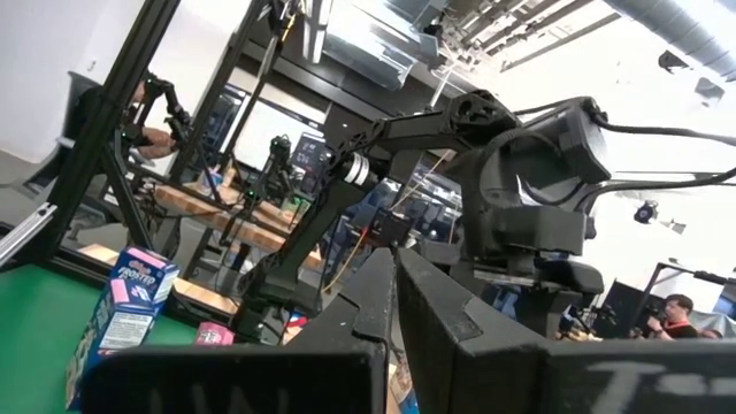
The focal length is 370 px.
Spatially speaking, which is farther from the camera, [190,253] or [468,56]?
[468,56]

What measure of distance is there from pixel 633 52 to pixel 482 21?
121.9cm

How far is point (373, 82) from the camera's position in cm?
452.7

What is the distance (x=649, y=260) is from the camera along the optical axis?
410.1 cm

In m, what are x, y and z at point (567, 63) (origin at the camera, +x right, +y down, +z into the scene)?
(1.862, -1.295, 3.400)

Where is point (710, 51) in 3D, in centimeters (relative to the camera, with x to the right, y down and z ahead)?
(194.2, -86.4, 208.5)

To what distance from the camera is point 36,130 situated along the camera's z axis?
307.7 cm

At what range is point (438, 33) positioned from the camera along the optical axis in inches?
139.40

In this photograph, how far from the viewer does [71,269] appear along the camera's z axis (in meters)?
0.63

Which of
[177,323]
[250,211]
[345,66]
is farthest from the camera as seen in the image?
[345,66]

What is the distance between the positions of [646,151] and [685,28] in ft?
7.04

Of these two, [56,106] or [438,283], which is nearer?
[438,283]

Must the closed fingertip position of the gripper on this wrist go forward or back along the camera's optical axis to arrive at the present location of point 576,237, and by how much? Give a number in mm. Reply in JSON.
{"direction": "forward", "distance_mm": 175}

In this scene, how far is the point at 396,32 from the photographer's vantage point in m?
3.79

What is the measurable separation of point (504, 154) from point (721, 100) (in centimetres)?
372.1

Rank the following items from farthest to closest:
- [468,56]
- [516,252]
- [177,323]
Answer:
[468,56], [177,323], [516,252]

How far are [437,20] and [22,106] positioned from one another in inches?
141.26

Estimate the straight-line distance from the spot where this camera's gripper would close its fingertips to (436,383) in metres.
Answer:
0.04

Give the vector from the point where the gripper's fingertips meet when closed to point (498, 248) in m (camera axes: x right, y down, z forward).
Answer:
(0.101, 0.018, 0.201)

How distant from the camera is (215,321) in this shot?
683 mm

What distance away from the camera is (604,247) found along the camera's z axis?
4.52 metres

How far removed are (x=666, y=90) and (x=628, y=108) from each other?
0.39 meters

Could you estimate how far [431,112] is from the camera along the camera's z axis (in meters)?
0.46

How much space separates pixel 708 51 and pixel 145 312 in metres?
2.92

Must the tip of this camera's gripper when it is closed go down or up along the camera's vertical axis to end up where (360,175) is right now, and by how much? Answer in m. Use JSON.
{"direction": "up", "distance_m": 0.065}

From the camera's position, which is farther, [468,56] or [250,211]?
[468,56]

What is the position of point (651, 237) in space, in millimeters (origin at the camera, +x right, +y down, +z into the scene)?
(3248, 363, 4189)
